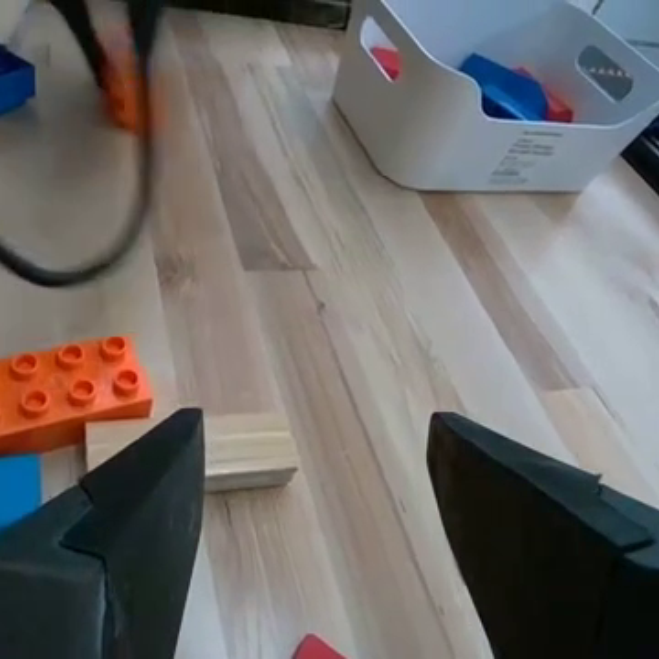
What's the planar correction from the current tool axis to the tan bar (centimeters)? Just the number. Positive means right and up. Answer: (-1.6, -6.0)
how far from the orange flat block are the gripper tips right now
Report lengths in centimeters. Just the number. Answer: 13.1
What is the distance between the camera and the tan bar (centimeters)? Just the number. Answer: 21.9
